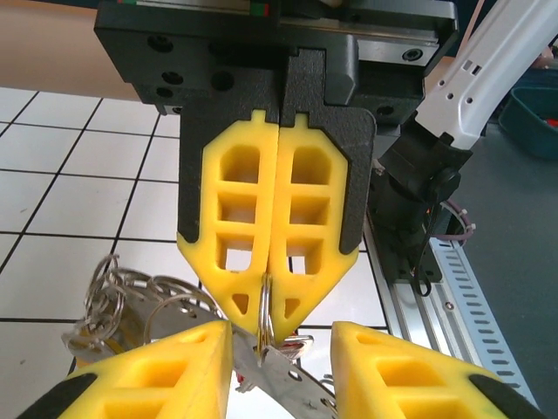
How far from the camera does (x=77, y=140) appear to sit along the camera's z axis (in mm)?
495

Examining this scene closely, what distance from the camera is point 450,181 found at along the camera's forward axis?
0.35 metres

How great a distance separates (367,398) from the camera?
0.06m

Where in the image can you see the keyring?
(263, 304)

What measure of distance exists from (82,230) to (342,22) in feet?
1.27

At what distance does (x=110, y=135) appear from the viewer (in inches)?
20.19

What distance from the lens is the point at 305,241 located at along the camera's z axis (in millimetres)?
98

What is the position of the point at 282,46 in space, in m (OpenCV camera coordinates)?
(0.001, -0.044, 0.092)

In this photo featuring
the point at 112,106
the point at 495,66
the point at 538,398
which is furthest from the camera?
the point at 112,106

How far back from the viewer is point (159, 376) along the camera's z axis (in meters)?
0.07

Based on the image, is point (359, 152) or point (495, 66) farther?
point (495, 66)

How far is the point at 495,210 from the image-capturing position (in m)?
0.52

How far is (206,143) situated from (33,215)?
0.41 meters

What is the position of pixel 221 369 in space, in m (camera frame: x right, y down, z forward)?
(-0.013, 0.037, 0.081)

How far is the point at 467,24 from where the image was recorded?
599 mm

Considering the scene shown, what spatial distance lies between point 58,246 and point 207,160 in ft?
1.18

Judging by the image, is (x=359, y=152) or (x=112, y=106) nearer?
(x=359, y=152)
